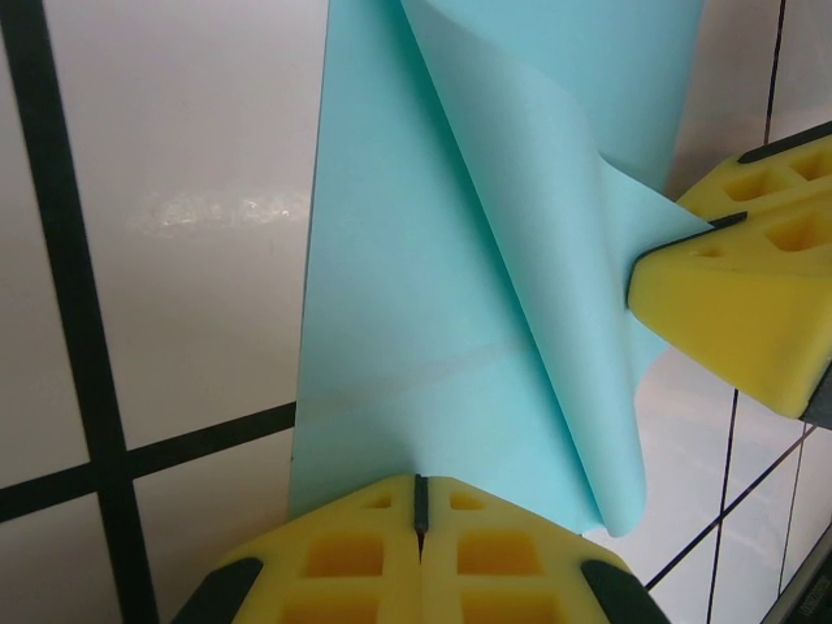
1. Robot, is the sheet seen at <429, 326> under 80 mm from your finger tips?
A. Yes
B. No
A
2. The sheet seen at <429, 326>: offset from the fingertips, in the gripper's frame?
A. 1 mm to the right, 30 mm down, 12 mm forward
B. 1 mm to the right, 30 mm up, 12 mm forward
B
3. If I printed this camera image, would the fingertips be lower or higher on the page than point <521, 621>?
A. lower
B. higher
B
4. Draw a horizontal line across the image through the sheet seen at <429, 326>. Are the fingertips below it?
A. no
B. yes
B
